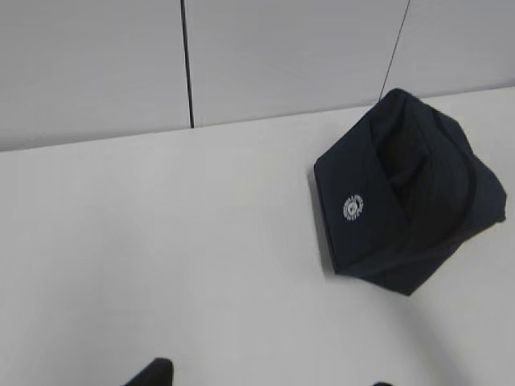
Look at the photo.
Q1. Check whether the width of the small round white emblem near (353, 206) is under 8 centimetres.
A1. Yes

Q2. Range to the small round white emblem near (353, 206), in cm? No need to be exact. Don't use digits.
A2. Fifty-four centimetres

